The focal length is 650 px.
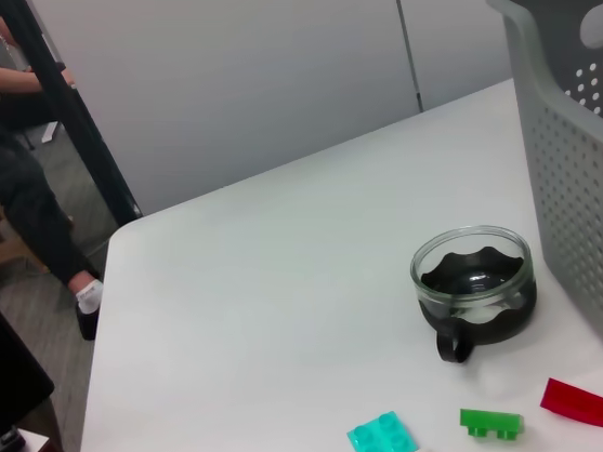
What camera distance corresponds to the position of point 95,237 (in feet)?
7.424

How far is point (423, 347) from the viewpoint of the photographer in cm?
43.4

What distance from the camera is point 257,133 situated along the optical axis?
2.760 ft

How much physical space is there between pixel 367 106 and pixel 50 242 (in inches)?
49.32

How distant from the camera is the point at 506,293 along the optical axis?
1.294ft

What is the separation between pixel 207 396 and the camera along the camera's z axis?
0.460m

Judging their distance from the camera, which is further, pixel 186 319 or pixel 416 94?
pixel 416 94

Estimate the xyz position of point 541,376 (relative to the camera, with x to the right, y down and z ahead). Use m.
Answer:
(0.141, 0.089, 0.386)

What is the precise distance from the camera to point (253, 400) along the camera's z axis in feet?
1.451

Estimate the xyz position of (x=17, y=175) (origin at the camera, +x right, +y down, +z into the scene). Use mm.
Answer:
(-746, -132, 1743)

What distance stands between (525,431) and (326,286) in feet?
0.659

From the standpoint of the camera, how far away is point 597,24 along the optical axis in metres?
0.787

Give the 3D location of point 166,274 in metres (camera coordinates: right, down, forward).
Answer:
(-0.125, 0.045, 0.607)

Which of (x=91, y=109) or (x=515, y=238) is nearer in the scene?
(x=515, y=238)

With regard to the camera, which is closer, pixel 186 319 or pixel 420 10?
pixel 186 319

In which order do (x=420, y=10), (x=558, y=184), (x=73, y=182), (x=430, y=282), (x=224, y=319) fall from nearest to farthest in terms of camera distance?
(x=558, y=184), (x=430, y=282), (x=224, y=319), (x=420, y=10), (x=73, y=182)

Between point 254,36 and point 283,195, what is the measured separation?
226mm

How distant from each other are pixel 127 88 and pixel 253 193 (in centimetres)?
23.6

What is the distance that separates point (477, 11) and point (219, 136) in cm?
35.0

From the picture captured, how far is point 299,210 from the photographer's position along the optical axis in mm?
628

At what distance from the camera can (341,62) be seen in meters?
0.809

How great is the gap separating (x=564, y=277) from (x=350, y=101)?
0.471 m

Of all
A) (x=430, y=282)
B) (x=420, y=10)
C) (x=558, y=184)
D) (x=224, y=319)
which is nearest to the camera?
(x=558, y=184)
